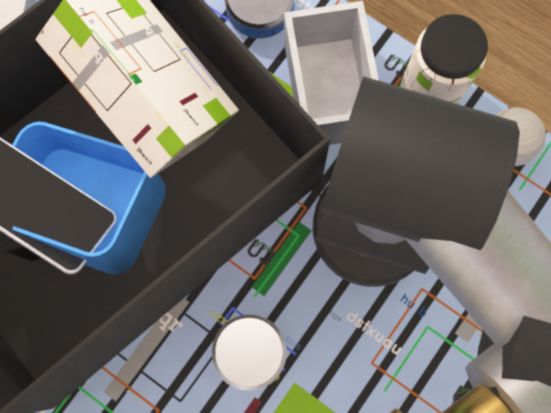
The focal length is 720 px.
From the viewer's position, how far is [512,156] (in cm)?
47.9

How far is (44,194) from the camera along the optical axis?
721 mm

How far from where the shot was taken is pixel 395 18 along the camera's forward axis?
73.65 inches

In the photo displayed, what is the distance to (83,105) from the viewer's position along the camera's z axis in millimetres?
880

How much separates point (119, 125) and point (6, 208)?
14.0cm

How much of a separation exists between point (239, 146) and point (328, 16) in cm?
18.3

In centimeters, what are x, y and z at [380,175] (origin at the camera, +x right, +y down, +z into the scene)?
(7.1, -2.1, 48.5)

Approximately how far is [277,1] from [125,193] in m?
0.30

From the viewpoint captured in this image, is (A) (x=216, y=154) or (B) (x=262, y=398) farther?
(A) (x=216, y=154)

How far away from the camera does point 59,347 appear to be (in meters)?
0.82

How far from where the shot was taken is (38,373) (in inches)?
32.08

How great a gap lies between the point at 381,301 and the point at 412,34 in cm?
119.5

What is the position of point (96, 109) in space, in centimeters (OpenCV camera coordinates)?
(-17.1, -9.3, 69.1)

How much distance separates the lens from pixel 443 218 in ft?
1.60

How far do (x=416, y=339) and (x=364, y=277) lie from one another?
0.10 m

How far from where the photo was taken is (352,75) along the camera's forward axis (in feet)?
2.90

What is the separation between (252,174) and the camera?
0.86 m

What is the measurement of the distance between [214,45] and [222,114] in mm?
127

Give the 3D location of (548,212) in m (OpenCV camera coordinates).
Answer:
(0.322, 0.007, 0.847)
